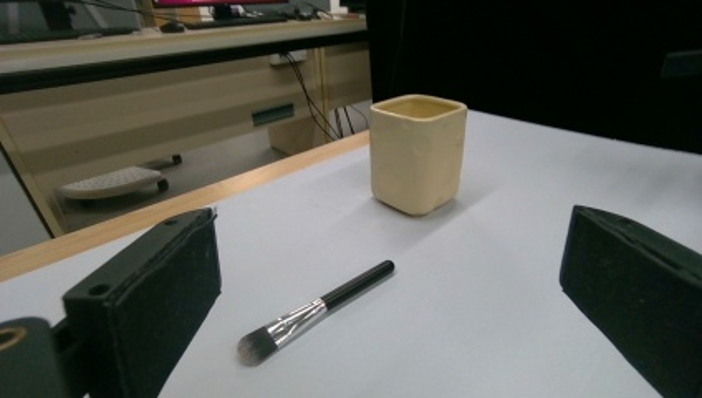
If you crop this photo from the bottom edge upward, is the silver ferrule the last of the two to be cut away, compared with the cream square cup? no
Which arrow key, right or left, moves a cursor on this image from the cream square cup toward the silver ferrule? left
Which direction, as seen by the camera, would carry the silver ferrule away from the cream square cup rather than toward it: right or left? left
